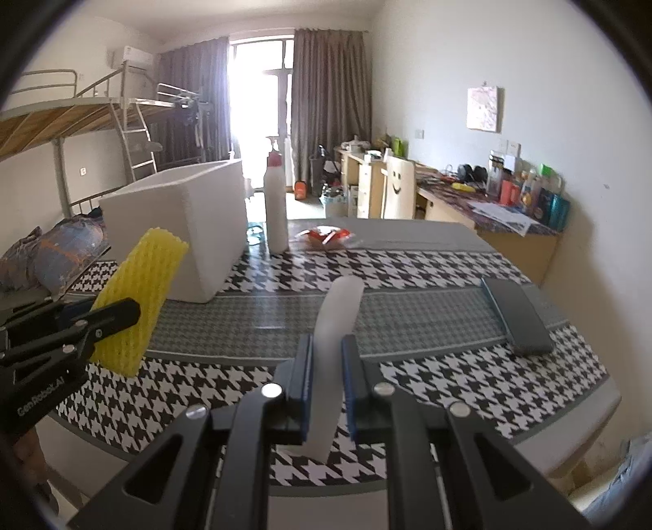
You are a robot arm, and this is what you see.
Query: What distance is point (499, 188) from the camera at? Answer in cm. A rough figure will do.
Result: Close to 92cm.
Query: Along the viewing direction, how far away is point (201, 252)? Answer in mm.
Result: 268mm from the camera.
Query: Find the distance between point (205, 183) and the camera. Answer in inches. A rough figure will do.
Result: 10in, roughly.
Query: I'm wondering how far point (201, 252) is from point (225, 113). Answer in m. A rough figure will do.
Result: ~3.71m
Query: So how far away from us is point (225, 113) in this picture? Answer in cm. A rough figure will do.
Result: It's roughly 282cm from the lens.
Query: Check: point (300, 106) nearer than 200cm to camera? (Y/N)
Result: N.
